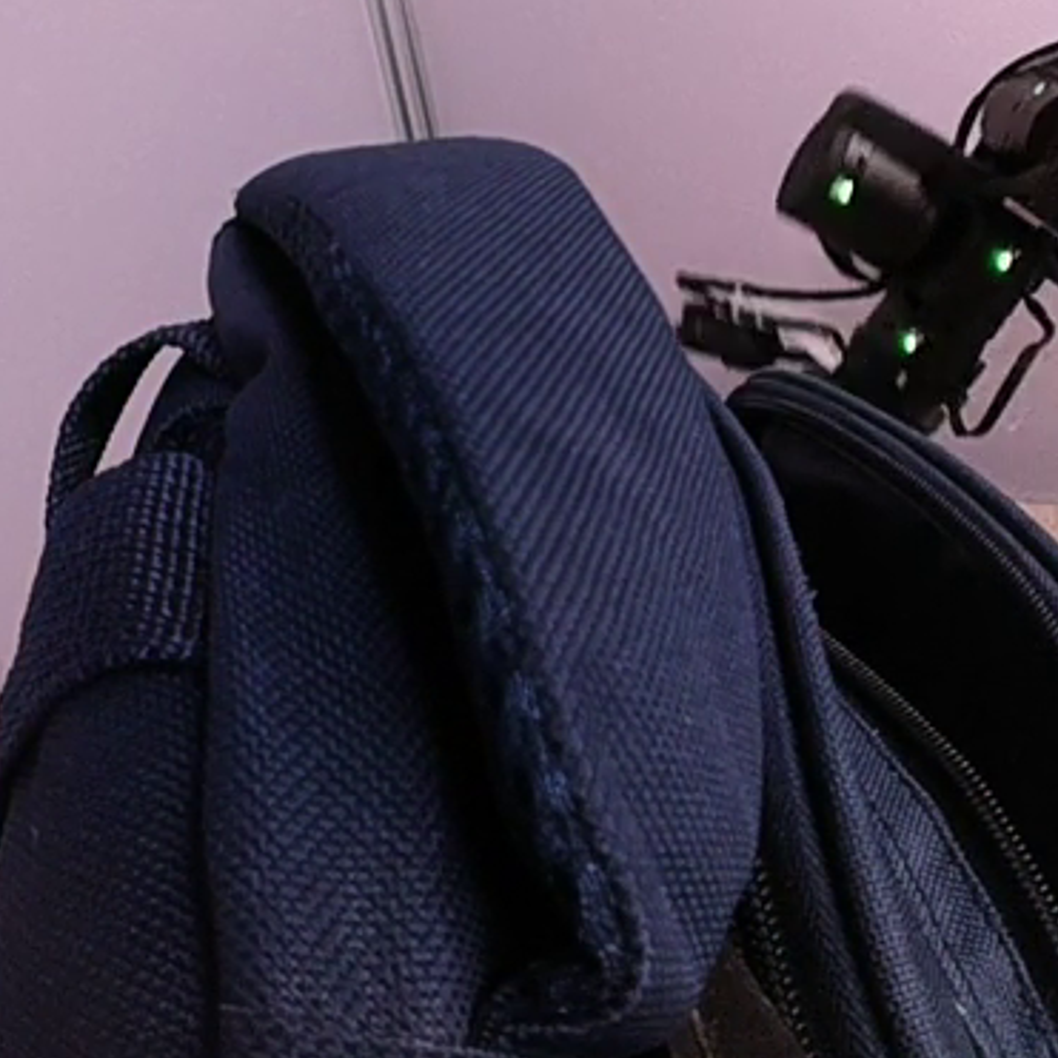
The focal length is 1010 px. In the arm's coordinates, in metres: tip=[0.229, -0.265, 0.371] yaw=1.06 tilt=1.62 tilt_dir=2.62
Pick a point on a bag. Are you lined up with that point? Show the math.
Bag: pixel (446, 742)
Where the gripper would land if lowered vertically: (514, 908)
Offset right in the picture ≈ 0.003 m
Offset up in the picture ≈ -0.016 m (measured in the arm's xy plane; from this camera angle, the point appears above the landing spot)
Picture right, in the arm's axes = (cos(yaw), sin(yaw)) = (cos(1.06), sin(1.06)) = (0.489, 0.872)
Picture up, in the arm's axes = (-sin(yaw), cos(yaw)) = (-0.872, 0.489)
Move = offset right × picture right + offset up × picture up = 0.003 × (0.489, 0.872) + (-0.016) × (-0.872, 0.489) = (0.015, -0.005) m
Goal = tip + move = (0.229, -0.265) + (0.015, -0.005) = (0.244, -0.270) m
Distance to move = √(0.015² + (-0.005)²) = 0.016 m
Lined up (within 0.02 m)? 0.016 < 0.02, so yes
